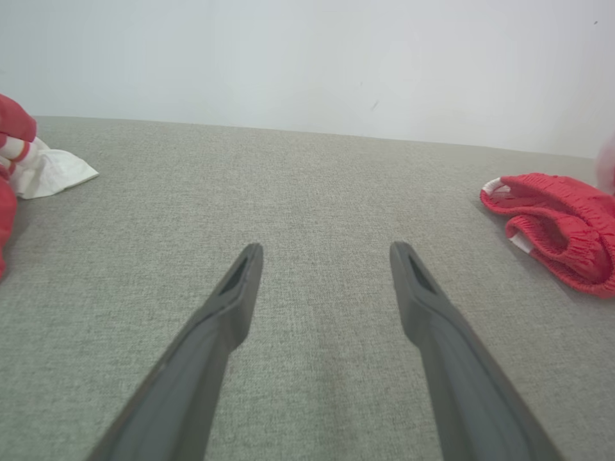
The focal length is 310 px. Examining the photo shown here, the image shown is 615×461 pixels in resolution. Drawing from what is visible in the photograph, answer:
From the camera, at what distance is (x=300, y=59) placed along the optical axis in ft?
1.652

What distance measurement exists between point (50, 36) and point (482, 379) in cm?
63.5

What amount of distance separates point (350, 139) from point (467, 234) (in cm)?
20.1

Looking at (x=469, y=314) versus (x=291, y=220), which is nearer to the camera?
(x=469, y=314)

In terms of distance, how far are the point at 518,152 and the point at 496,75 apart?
0.207 metres

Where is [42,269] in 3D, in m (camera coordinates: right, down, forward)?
(-0.151, 0.022, 0.174)

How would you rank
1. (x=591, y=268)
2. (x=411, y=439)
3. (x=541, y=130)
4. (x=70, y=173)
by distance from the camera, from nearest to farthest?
1. (x=411, y=439)
2. (x=591, y=268)
3. (x=70, y=173)
4. (x=541, y=130)

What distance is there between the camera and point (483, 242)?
0.786 feet

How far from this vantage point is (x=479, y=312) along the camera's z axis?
188 mm

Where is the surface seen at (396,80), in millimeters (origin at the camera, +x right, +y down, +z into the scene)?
(156, -264, 542)

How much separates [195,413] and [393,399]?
0.380 ft

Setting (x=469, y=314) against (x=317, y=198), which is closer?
(x=469, y=314)

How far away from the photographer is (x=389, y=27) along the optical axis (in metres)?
0.492

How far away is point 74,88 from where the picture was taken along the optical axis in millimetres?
483

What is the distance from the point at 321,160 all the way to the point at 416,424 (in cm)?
24.8

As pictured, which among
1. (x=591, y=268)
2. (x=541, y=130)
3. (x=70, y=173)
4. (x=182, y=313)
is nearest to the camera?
(x=182, y=313)

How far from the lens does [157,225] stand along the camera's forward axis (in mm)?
211

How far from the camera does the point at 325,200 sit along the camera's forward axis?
257 millimetres

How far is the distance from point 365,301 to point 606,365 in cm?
15.9

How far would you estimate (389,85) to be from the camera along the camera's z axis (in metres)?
0.545

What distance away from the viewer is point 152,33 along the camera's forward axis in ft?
1.501

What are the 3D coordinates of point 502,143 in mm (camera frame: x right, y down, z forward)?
(419, -189, 640)

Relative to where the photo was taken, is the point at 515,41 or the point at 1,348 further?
the point at 515,41
